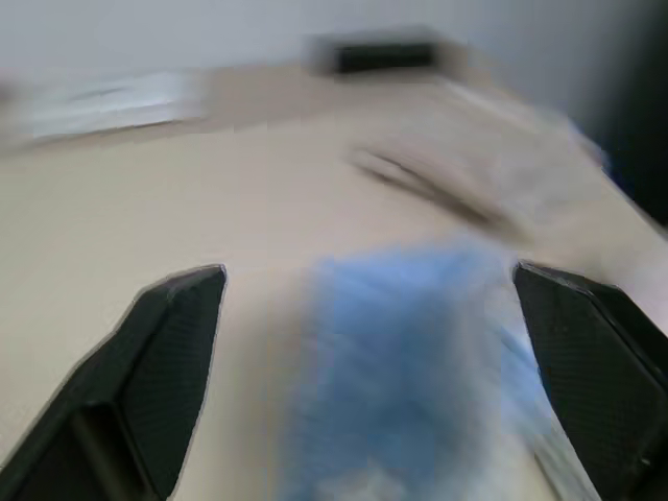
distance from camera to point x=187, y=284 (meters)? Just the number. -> 0.081
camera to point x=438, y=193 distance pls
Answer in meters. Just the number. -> 0.312
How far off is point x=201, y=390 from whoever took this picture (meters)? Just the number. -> 0.083
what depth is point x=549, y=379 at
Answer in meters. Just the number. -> 0.086
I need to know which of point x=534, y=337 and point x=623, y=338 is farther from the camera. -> point x=534, y=337
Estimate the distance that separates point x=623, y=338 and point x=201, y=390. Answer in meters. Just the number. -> 0.076
